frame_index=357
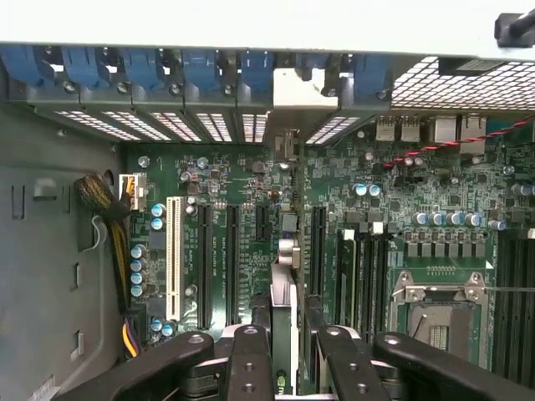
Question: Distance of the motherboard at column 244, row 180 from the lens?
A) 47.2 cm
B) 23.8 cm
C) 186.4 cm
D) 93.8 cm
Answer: B

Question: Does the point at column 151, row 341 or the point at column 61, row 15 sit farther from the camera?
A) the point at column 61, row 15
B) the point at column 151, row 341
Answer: B

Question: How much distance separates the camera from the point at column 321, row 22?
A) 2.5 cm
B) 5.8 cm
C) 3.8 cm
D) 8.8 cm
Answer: D

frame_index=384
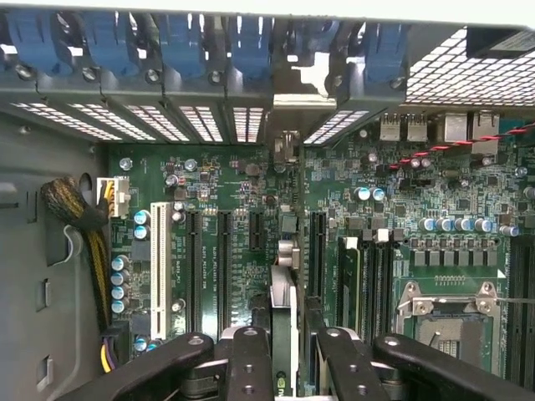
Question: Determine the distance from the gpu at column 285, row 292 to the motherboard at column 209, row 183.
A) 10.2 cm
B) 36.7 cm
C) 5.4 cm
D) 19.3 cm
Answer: A

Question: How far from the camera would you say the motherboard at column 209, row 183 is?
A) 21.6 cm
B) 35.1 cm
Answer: A

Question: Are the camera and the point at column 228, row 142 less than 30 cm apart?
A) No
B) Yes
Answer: B

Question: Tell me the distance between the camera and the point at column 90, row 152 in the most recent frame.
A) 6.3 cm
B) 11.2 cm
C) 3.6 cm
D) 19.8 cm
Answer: D

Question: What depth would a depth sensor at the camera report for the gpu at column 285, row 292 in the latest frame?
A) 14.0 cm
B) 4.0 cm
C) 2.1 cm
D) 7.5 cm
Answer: A

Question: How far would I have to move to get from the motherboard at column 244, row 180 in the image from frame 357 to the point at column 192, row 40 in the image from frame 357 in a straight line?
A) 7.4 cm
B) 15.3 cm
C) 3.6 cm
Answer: B

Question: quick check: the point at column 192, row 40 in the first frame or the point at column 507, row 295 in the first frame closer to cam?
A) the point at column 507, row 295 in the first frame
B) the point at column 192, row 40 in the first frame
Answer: B

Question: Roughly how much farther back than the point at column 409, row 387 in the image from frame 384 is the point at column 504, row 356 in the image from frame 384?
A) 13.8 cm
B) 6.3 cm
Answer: A

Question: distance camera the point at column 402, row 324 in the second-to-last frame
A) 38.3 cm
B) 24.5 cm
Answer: B

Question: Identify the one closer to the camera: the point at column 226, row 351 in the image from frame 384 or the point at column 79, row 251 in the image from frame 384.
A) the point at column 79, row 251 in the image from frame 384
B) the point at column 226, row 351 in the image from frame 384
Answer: B

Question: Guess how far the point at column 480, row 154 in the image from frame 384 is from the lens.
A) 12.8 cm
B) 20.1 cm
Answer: B

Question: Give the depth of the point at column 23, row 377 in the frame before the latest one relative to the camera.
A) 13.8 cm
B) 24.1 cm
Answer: A

